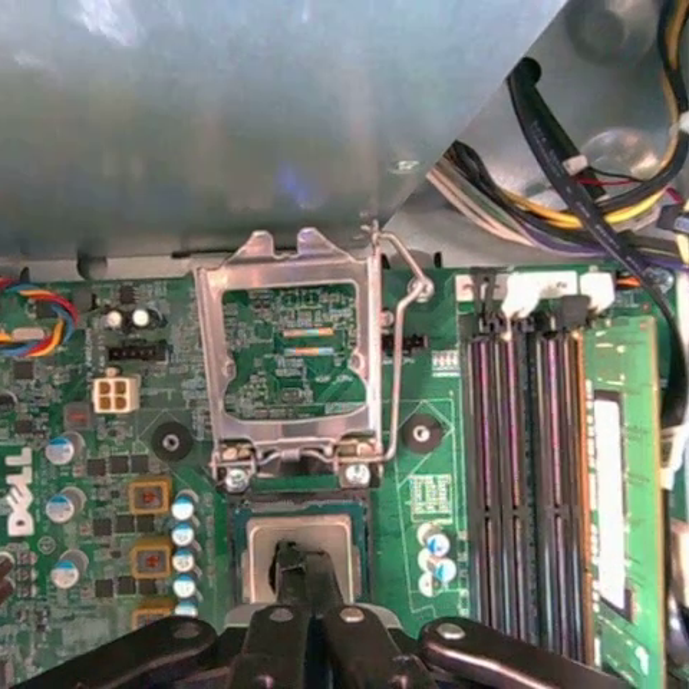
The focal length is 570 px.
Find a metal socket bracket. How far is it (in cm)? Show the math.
Position in the image: (241, 444)
Endpoints: (205, 358), (379, 342)
Apparent span = √((379 - 205)² + (358 - 342)²) = 175 px
Real span ≈ 4.8 cm
Depth = focal length · real span / apparent span = 570 · 4.8 / 175 = 15.6 cm
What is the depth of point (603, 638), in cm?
15.7
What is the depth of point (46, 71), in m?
0.068
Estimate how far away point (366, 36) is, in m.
0.063
